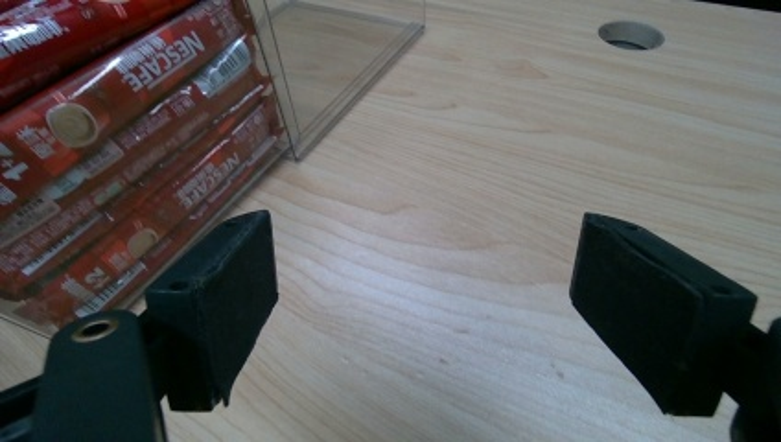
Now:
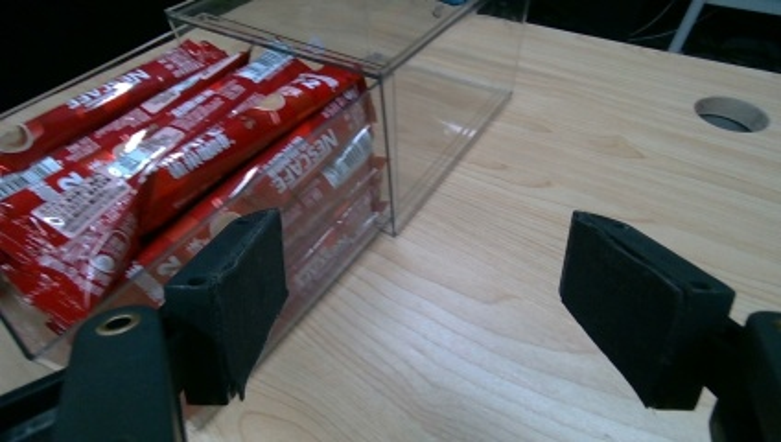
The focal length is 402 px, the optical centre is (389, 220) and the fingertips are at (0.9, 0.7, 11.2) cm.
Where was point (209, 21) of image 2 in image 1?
out of view
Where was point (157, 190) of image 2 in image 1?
out of view
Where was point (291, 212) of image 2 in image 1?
[158, 118]
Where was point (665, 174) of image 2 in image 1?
[565, 90]
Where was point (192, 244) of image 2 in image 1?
[24, 131]
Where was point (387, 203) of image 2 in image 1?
[284, 128]
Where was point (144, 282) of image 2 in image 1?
out of view
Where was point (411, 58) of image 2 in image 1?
out of view
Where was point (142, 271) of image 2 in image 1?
out of view
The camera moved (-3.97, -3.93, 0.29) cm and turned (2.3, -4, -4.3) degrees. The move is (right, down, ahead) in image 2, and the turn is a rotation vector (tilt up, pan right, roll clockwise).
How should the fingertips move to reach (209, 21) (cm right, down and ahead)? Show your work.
In image 1: out of view, so can't triangulate
Depth ≈ 22.7 cm
Right of the camera ≈ -10.3 cm
Down from the camera ≈ -11.4 cm
Offset = (right, down, depth) - fingertips = (-10.3, -11.4, 22.7) - (0.9, 0.7, 11.2) = (-11.2, -12.1, 11.5) cm
Between the fingers? no
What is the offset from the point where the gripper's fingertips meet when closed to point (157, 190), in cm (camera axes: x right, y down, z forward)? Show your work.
In image 1: out of view, so can't triangulate
Depth ≈ 13.0 cm
Right of the camera = (x - centre x) * depth / focal length = (157 - 389) * 13.0 / 402 = -7.5 cm
Down from the camera = (y - centre y) * depth / focal length = (190 - 220) * 13.0 / 402 = -1.0 cm
Offset = (right, down, depth) - fingertips = (-7.5, -1.0, 13.0) - (0.9, 0.7, 11.2) = (-8.4, -1.7, 1.8) cm
Between the fingers? no
